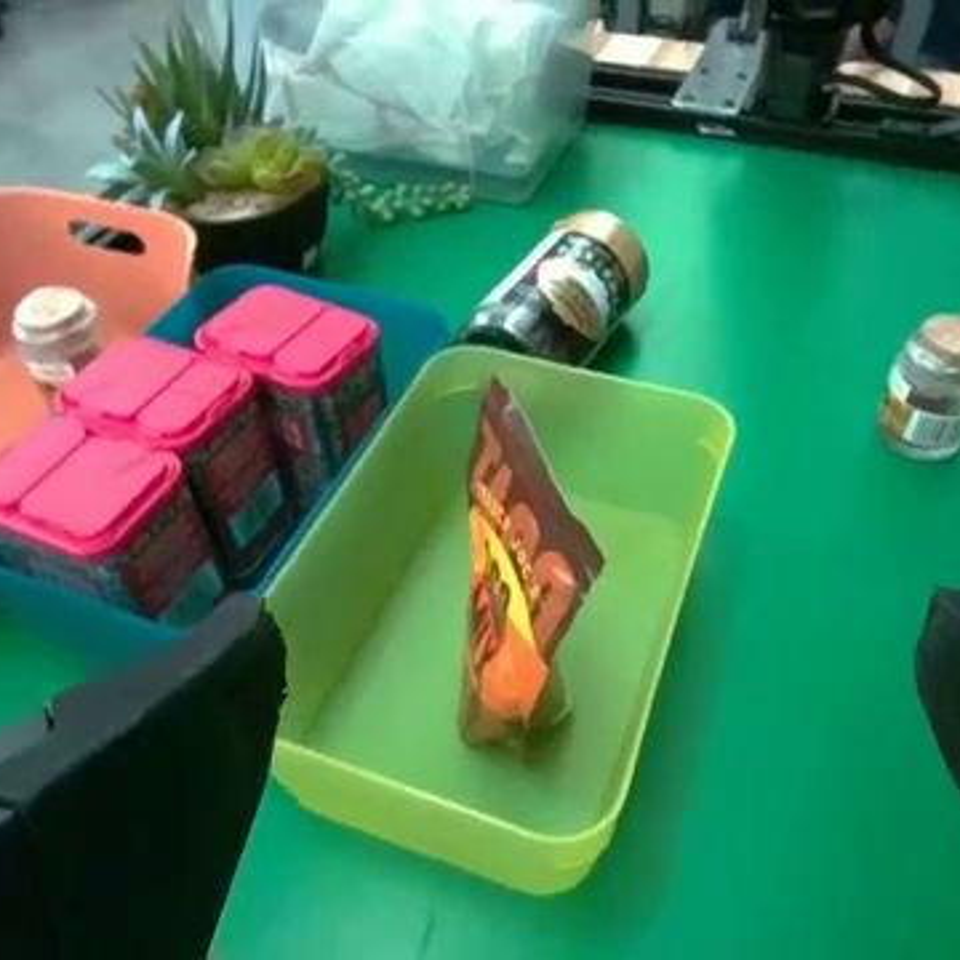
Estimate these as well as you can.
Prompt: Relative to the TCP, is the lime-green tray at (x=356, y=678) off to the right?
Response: no

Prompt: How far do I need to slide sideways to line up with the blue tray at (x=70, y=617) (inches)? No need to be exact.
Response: It comes to 7 inches left.

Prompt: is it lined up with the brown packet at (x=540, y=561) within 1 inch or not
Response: no

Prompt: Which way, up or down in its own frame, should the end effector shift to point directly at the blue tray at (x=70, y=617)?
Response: It's down.

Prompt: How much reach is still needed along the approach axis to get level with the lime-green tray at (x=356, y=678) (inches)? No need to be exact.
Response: About 7 inches along the axis.

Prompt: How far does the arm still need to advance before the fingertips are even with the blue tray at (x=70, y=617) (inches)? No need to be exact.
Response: Roughly 7 inches ahead of the tips.

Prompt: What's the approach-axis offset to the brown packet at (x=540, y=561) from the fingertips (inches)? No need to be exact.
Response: 5 inches.

